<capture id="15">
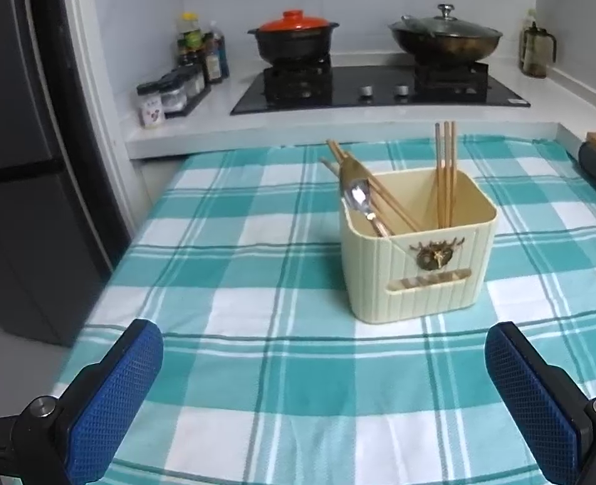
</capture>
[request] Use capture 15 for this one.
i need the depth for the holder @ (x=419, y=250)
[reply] 14.2 in
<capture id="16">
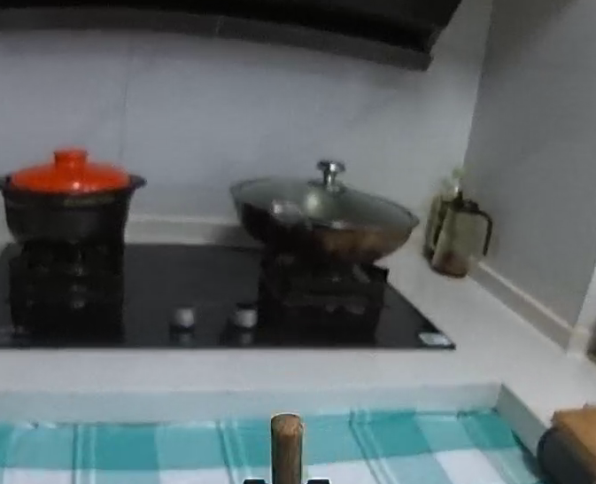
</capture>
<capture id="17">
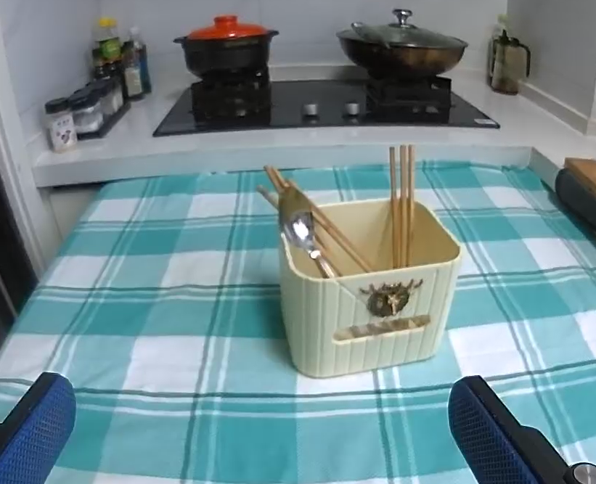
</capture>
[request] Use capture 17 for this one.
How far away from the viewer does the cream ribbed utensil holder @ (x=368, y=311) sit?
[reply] 15.2 in
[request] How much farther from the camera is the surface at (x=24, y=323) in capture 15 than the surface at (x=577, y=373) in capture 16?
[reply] 18.0 in
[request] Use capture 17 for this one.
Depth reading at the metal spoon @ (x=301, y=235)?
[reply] 16.7 in
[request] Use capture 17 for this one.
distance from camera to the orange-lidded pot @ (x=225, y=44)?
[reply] 35.7 in
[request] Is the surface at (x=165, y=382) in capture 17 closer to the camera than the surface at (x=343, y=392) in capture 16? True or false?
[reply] true
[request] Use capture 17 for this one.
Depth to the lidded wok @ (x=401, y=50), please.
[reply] 34.5 in
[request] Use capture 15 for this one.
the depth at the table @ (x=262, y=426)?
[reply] 13.4 in
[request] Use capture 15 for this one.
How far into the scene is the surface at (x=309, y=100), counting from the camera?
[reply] 35.0 in
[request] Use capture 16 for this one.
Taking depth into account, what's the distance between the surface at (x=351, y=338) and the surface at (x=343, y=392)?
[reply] 5.5 in
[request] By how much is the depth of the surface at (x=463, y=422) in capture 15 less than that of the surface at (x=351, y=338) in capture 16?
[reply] 19.2 in
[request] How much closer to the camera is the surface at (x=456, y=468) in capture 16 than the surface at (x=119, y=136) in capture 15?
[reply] 7.4 in
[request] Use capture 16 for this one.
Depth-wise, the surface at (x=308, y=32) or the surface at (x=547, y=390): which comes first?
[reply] the surface at (x=547, y=390)
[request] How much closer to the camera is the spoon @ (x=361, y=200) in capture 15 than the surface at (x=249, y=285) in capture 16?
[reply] 20.0 in
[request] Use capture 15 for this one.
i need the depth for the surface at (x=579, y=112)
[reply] 29.4 in
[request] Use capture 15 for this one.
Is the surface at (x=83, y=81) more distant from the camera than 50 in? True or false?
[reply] false
